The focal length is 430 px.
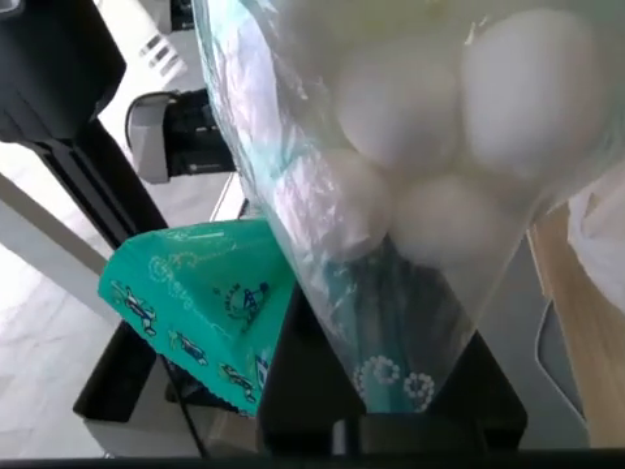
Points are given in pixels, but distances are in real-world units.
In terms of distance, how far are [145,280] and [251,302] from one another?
0.027m

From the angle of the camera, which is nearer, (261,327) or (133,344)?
(261,327)

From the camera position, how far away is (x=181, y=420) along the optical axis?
0.505 m

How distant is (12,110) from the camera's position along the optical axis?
0.239m

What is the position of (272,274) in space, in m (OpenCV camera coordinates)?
(-0.010, 0.010, 0.109)

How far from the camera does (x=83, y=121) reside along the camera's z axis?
24.5cm

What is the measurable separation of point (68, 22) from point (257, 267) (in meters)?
0.183

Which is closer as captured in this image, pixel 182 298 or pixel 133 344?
pixel 182 298

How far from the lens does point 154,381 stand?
53.3cm

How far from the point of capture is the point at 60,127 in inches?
9.58

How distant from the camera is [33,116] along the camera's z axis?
0.787ft

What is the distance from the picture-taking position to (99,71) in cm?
23.2

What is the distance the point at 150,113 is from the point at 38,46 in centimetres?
47.9

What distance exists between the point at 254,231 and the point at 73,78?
0.583ft

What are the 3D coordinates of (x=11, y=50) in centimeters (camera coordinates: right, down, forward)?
(-14.6, -8.9, 20.9)

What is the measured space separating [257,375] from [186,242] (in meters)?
0.038

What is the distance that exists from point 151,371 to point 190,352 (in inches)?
19.11

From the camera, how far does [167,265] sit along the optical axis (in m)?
0.105

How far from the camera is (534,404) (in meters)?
1.086

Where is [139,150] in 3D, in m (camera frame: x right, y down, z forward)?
(-0.264, -0.129, 0.660)
